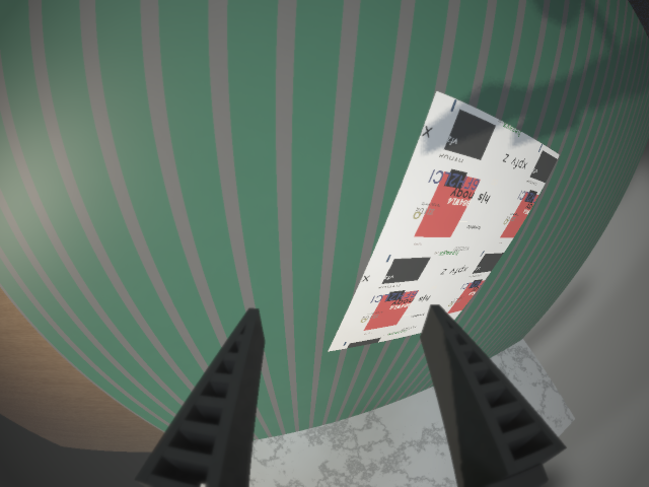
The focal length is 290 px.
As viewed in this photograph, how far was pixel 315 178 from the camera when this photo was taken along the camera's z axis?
0.576 feet

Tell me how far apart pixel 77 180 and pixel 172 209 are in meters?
0.066

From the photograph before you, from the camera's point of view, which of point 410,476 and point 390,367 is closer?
point 390,367

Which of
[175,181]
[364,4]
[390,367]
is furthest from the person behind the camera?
[390,367]

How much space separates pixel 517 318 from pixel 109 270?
0.764 metres

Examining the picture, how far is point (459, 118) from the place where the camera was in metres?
0.175

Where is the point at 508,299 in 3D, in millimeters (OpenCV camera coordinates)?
(343, 105, 449)

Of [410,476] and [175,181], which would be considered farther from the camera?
[410,476]

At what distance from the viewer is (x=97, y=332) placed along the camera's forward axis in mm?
199

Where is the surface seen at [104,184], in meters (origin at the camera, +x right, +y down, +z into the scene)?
(-0.129, -0.035, 0.130)

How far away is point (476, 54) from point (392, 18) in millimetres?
69

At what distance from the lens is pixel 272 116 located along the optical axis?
142mm

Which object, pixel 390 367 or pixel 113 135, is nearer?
pixel 113 135

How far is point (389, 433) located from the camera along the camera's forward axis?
593mm

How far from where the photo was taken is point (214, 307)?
22.3cm

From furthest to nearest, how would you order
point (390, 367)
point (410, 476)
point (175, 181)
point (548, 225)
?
point (410, 476), point (390, 367), point (548, 225), point (175, 181)

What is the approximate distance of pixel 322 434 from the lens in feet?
1.931

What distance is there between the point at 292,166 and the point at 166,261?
0.109 meters

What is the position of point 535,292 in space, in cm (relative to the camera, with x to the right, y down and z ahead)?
(46.6, 10.8, 50.3)

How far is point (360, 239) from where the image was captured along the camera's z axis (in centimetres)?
22.3

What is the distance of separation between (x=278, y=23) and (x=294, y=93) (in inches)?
1.56

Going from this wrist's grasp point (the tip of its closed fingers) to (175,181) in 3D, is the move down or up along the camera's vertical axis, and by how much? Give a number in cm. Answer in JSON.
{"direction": "up", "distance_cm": 6.6}

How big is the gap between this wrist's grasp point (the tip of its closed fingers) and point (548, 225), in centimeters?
39.4

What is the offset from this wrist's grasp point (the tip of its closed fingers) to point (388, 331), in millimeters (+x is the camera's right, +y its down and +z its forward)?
(74, 82, 245)

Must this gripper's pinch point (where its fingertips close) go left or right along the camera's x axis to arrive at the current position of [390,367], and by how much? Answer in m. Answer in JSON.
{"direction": "right", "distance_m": 0.106}

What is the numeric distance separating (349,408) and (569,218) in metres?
0.573

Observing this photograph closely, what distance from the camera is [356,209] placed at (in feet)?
0.663
